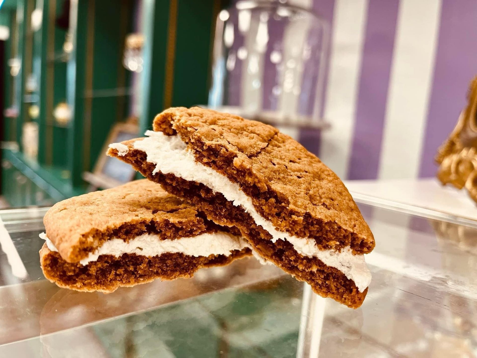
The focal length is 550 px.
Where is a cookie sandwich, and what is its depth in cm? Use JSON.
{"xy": [260, 193], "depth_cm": 18.8}
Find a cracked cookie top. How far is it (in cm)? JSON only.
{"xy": [273, 173], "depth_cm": 19.0}
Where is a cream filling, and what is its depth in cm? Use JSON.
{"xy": [221, 184], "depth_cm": 19.5}
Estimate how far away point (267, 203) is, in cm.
18.7
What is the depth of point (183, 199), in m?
0.21
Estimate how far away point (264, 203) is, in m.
0.19
